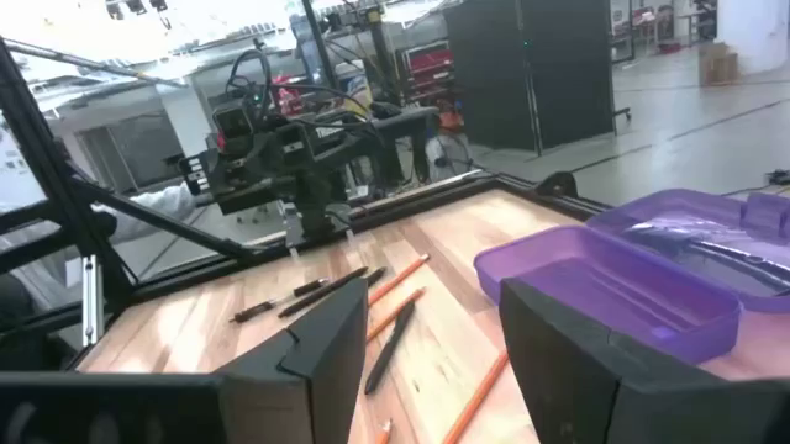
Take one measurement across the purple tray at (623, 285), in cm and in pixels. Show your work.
Actual size ≈ 23.9 cm
Edge pixels: (491, 249), (737, 326)
Size in the image = √((737 − 491)² + (326 − 249)²) = 258 px
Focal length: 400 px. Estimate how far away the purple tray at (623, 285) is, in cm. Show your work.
Depth = focal length × actual size / size in the image = 400 × 23.9 / 258 = 37.1 cm
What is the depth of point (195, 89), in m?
4.158
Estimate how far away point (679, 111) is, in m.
3.976
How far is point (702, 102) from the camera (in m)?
4.010
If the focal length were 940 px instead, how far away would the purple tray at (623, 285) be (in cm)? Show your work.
Depth = focal length × actual size / size in the image = 940 × 23.9 / 258 = 87.1 cm
